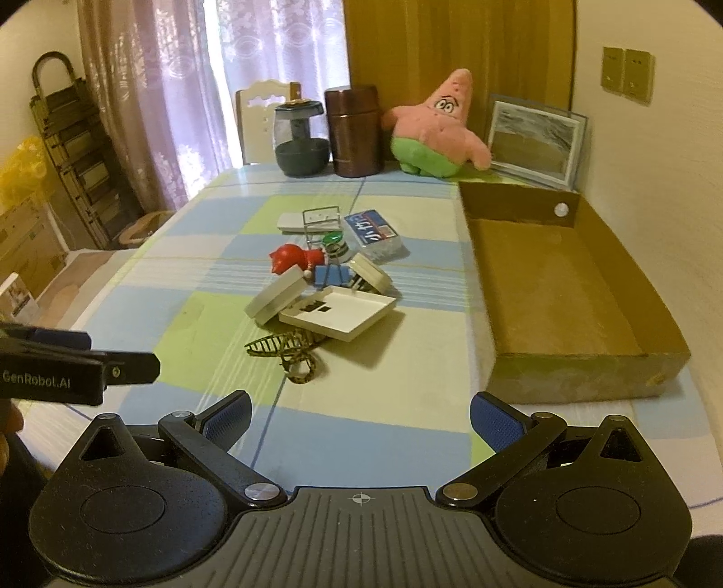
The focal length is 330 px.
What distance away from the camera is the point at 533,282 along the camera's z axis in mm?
380

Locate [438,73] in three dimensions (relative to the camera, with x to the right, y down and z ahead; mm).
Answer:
(163, -504, 569)

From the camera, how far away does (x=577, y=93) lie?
1.656ft

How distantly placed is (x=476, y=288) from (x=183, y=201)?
2.024 metres

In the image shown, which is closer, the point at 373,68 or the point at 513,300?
the point at 513,300

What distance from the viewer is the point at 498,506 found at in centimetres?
5.1

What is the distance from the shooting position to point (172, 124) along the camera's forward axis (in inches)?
56.99

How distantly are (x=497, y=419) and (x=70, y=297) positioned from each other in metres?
1.405

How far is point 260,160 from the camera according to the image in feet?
4.551

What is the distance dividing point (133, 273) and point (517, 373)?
1.841ft

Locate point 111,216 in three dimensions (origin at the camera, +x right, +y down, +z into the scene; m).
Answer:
(-1.666, -0.641, 1.737)

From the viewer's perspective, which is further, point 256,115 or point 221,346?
point 256,115

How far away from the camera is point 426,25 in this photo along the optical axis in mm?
497

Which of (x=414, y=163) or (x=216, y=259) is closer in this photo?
(x=216, y=259)

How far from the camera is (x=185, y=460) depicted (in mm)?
69

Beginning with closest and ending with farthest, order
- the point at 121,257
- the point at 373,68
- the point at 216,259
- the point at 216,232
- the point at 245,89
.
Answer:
the point at 216,259
the point at 216,232
the point at 373,68
the point at 121,257
the point at 245,89

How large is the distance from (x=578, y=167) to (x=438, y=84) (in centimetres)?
33.7

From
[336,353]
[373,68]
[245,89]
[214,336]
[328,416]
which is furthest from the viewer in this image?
[245,89]

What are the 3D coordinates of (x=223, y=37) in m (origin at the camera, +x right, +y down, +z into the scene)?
(-0.661, -1.326, 1.122)

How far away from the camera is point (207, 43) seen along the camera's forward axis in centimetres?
112.6

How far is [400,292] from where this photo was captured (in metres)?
0.388

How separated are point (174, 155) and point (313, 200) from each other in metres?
1.569

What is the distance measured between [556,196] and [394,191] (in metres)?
0.293
